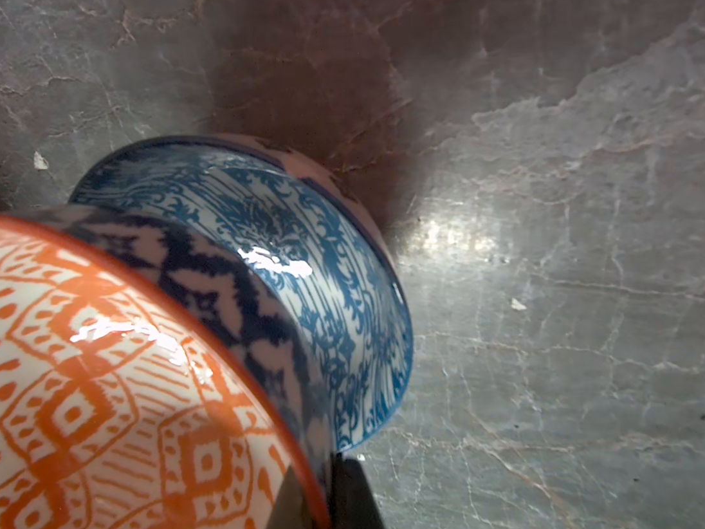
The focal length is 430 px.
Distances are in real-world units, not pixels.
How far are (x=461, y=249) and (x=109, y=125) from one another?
15.2 cm

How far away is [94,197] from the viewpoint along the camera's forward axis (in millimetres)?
116

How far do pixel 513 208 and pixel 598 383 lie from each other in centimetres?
8.5

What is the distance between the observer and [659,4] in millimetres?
123

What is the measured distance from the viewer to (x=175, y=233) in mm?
79

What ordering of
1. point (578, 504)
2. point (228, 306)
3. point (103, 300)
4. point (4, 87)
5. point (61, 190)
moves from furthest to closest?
point (578, 504), point (61, 190), point (4, 87), point (103, 300), point (228, 306)

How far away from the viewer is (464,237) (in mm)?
169

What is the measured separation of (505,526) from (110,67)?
0.940 ft

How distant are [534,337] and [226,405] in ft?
0.410

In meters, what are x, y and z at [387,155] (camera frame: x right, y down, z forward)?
(0.012, -0.037, 0.158)

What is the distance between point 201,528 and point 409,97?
144mm

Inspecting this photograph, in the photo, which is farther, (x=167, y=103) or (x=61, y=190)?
(x=61, y=190)

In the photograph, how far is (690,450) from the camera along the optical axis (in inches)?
7.90

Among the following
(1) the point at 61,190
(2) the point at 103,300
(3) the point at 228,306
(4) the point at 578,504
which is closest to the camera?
(3) the point at 228,306

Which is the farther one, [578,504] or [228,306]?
[578,504]

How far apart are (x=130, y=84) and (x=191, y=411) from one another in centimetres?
11.8

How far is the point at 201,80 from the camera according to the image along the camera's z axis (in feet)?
0.510

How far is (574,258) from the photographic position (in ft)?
0.542

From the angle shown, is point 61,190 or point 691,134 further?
point 61,190

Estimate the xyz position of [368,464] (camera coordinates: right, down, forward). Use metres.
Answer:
(0.008, 0.103, 0.249)

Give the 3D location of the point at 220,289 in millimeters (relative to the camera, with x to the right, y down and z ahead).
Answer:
(-24, 4, 76)

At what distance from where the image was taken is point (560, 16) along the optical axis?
12.8 cm

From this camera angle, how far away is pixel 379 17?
13.5 centimetres
